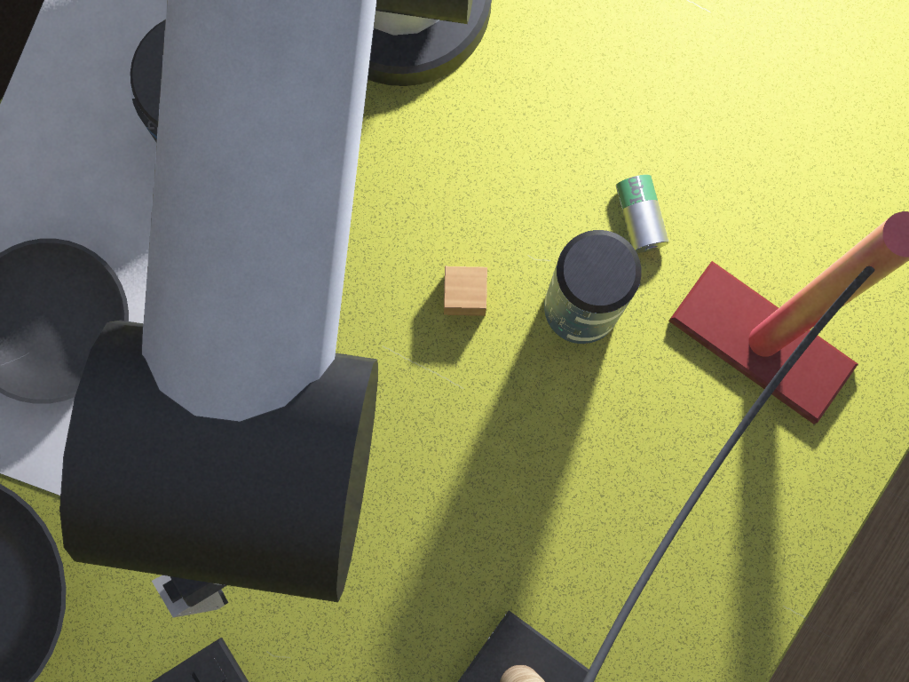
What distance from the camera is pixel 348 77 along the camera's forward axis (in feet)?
1.806

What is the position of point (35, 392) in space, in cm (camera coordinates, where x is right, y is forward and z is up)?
(-28.8, 105.6, -3.6)

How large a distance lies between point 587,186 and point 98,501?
0.597m

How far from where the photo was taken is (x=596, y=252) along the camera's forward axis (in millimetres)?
956

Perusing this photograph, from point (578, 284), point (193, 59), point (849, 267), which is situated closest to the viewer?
point (193, 59)

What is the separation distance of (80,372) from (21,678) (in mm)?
209

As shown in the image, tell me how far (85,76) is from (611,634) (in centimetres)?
59.9

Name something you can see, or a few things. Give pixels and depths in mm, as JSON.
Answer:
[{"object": "cube", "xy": [465, 290], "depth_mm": 1058}, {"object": "battery", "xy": [642, 213], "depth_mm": 1071}]

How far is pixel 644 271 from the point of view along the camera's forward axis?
1.091 meters

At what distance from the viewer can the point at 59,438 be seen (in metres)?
1.070

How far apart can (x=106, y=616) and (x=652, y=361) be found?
41.6 cm

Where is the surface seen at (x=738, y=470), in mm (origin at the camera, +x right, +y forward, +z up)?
(197, 1070, -90)

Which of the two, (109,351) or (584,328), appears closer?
(109,351)

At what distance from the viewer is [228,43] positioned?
53.0 cm

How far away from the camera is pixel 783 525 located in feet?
3.491

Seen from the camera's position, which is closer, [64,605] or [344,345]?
[64,605]

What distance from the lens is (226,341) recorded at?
0.565 meters

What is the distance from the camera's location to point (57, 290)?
1.081 metres
